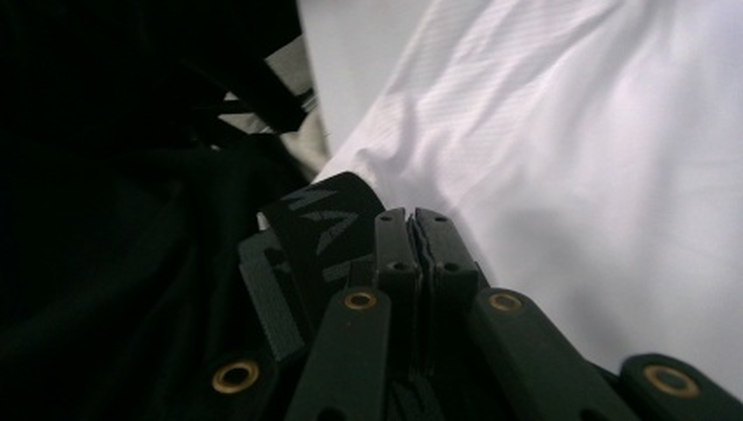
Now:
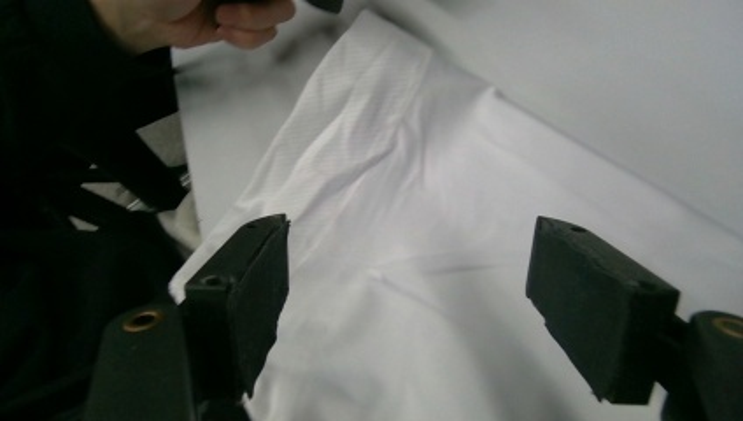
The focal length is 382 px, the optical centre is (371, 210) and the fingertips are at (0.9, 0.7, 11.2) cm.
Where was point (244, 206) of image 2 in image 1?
[384, 109]
